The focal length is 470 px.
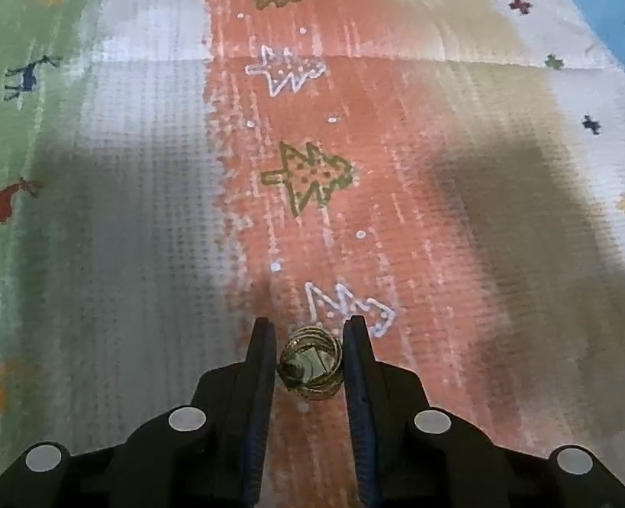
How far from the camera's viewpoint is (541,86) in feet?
0.88

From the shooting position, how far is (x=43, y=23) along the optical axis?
0.23 metres

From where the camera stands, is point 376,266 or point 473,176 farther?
point 473,176

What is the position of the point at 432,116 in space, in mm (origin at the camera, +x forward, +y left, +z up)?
(240, -65, 73)

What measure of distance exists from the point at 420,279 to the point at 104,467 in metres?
0.15

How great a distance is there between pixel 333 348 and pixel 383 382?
33 mm

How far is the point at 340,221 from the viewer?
0.21 m

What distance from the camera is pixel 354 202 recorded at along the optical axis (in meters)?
0.21

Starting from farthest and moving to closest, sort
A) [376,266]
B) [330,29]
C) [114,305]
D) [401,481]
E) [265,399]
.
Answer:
[330,29] > [376,266] > [114,305] > [265,399] > [401,481]

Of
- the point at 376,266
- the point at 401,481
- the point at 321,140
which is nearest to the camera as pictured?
the point at 401,481

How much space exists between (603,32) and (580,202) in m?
0.20

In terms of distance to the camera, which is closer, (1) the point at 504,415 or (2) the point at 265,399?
(2) the point at 265,399

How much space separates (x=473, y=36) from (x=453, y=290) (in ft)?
0.61

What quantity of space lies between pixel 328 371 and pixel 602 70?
1.050ft

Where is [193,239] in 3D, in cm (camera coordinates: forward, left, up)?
(19.1, 4.9, 0.6)

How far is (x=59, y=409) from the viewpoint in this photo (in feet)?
0.50

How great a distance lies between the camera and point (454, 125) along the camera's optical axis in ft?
0.79

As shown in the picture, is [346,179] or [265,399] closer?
[265,399]

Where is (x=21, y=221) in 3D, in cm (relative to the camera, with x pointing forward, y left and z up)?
(18.0, 13.0, 1.3)

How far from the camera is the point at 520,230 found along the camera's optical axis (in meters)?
0.22

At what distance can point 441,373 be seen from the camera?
0.18m

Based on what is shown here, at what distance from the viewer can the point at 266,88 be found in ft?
0.76

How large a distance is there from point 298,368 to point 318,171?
11.4cm
